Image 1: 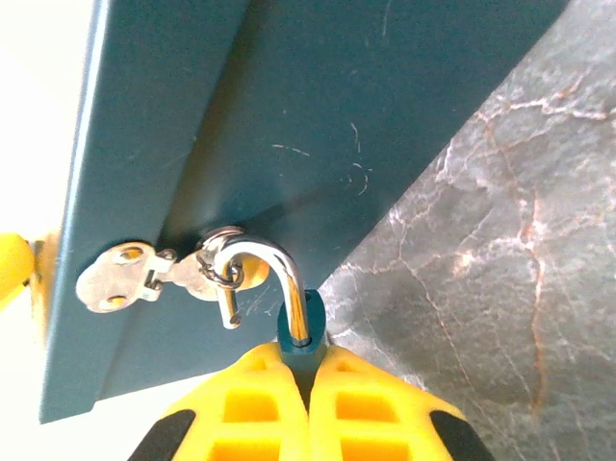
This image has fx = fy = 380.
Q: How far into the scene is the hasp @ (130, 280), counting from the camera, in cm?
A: 7.1 centimeters.
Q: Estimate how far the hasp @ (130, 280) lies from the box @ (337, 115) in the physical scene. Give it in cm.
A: 4.9 centimeters.
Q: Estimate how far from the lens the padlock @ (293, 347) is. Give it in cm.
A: 8.1 centimeters.
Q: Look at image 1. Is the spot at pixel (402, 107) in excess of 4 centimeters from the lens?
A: Yes.
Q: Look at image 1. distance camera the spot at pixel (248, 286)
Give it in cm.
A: 9.1 centimeters.
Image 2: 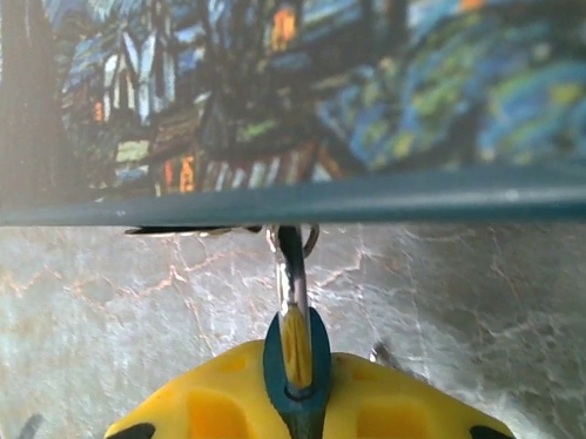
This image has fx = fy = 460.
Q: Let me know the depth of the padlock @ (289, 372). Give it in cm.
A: 6.9 centimeters.
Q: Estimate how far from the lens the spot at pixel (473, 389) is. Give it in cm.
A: 10.1 centimeters.
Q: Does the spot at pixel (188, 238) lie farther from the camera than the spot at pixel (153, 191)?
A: Yes.
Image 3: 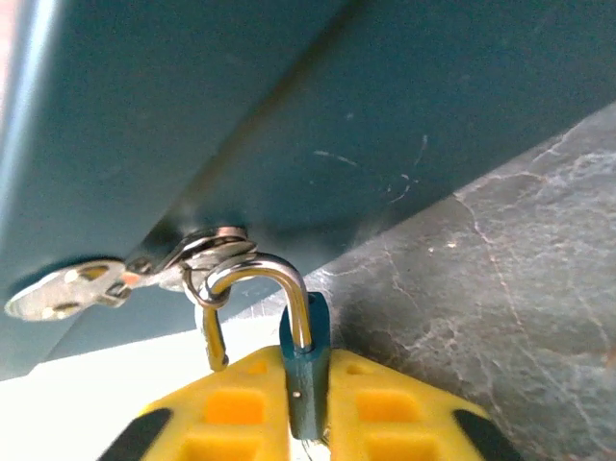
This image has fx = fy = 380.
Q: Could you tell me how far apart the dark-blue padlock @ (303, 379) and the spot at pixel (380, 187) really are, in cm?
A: 4.3 centimeters.
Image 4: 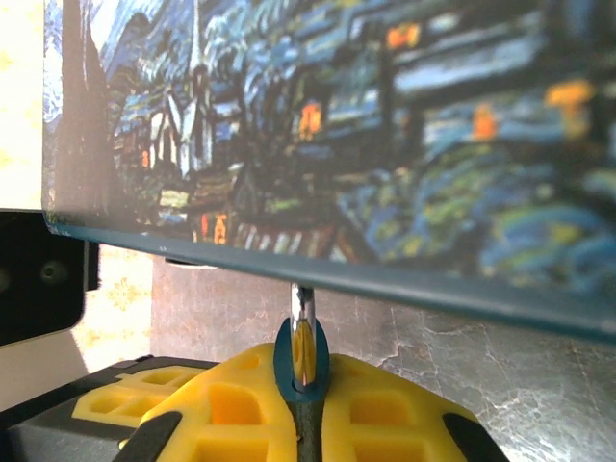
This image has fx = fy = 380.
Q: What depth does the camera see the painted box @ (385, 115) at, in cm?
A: 4.4 centimeters.
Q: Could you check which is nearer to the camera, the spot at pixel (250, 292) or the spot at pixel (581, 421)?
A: The spot at pixel (581, 421).
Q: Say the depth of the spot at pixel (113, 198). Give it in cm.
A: 8.3 centimeters.
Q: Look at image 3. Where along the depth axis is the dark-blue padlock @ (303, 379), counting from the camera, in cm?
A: 7.9 centimeters.
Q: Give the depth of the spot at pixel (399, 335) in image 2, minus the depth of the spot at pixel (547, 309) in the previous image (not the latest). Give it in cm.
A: 4.8 centimeters.
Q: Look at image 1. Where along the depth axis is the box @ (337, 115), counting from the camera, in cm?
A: 6.8 centimeters.
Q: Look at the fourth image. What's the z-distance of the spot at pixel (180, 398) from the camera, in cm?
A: 6.8 centimeters.
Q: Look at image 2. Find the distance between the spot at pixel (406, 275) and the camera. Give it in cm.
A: 11.4 centimeters.
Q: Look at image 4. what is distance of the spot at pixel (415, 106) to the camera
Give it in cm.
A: 4.2 centimeters.
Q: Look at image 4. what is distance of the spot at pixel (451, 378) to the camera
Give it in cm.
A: 11.8 centimeters.
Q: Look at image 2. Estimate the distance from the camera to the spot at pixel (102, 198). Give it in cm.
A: 7.0 centimeters.
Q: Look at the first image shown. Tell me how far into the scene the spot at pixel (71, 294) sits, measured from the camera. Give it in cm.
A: 6.9 centimeters.
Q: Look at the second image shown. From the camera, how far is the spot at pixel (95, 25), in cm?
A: 7.2 centimeters.
